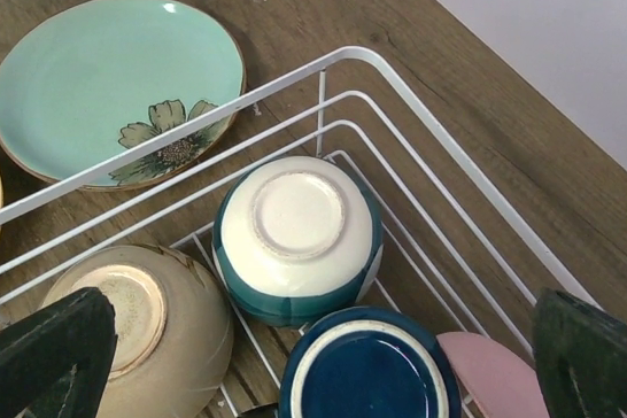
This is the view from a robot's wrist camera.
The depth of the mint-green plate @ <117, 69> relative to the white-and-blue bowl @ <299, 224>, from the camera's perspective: farther.
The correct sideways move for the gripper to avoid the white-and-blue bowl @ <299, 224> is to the right.
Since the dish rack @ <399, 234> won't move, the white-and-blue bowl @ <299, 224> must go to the right in the image to meet it.
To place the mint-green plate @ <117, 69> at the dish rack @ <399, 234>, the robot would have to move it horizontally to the right in the image.
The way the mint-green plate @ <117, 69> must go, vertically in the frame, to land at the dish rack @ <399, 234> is down.
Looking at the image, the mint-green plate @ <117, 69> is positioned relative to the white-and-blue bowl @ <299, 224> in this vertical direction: up.
